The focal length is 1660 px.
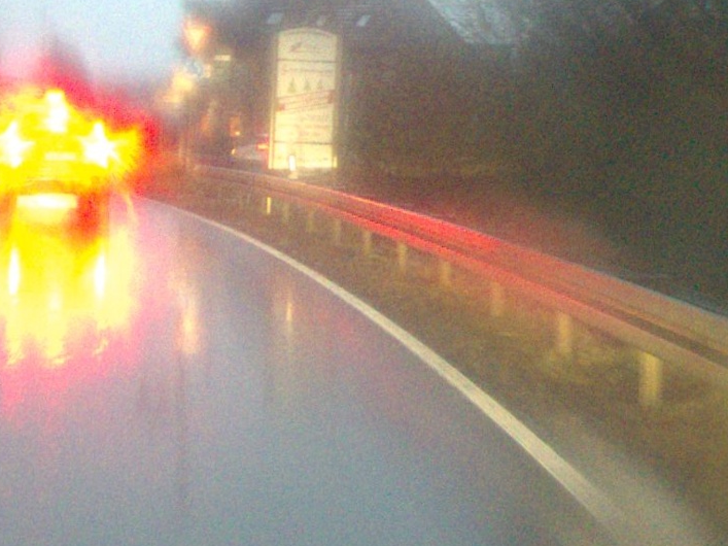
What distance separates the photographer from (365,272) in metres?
17.4

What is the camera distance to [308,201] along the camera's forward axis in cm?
2277

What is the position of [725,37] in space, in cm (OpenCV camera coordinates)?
(346, -214, 1572)

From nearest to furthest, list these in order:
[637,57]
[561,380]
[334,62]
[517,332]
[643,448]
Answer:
[643,448], [561,380], [517,332], [637,57], [334,62]

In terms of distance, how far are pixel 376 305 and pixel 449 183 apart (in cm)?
930

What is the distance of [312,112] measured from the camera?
91.0 ft

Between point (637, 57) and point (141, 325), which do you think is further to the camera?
point (141, 325)

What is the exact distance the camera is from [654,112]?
47.7 ft

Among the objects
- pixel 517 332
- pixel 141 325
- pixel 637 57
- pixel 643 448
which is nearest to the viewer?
pixel 643 448

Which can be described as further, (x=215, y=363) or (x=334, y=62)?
(x=215, y=363)

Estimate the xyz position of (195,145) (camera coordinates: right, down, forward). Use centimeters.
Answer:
(-429, -308, 4239)

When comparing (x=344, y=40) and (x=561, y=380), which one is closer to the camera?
(x=561, y=380)

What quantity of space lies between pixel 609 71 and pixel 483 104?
311 inches

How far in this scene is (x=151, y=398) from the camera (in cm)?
4244

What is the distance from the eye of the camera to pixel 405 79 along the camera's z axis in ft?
74.8

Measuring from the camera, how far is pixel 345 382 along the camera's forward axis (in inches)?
1096

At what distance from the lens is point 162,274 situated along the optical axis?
4251 cm

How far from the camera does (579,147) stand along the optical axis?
20.7m

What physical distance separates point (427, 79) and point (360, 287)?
321 inches

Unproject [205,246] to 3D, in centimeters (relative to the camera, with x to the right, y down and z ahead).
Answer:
(-404, -65, 4269)

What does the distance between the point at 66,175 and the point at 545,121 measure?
369 inches

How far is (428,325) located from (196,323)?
29.8 metres

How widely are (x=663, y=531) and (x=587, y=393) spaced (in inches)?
150
